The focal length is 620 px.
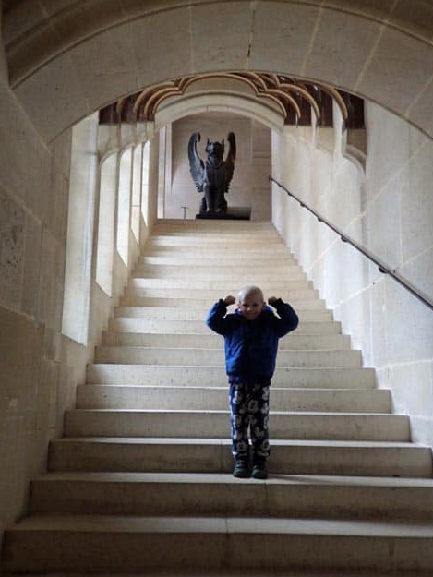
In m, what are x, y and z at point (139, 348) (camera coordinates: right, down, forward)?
(-0.51, 0.40, 4.13)

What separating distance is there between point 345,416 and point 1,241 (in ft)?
6.86

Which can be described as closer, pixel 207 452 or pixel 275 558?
pixel 275 558

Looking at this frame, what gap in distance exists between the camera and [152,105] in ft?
17.1

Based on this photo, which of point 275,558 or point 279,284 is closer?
point 275,558

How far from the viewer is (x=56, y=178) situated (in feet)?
9.78

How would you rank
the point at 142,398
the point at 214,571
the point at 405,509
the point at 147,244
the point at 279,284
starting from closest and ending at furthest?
1. the point at 214,571
2. the point at 405,509
3. the point at 142,398
4. the point at 279,284
5. the point at 147,244

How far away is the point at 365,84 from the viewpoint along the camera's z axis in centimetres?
256

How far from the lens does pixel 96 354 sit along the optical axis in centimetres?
412

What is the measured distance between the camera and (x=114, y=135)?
437 centimetres

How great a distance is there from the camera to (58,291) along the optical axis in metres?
3.04

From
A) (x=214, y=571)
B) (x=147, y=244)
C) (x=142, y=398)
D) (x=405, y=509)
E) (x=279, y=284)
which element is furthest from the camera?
(x=147, y=244)

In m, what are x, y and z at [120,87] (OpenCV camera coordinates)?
(-0.39, -0.83, 2.56)

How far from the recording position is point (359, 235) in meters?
4.23

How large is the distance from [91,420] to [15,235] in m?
1.41

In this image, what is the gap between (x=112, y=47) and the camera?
91.7 inches

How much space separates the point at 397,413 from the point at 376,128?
68.5 inches

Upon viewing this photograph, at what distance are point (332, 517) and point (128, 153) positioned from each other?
4.27 metres

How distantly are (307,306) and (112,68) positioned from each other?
3.22 meters

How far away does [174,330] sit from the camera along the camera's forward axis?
4.58 m

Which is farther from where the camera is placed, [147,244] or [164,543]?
[147,244]

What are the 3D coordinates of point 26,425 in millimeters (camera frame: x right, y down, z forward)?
(-761, 547, 2485)

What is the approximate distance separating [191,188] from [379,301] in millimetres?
10161
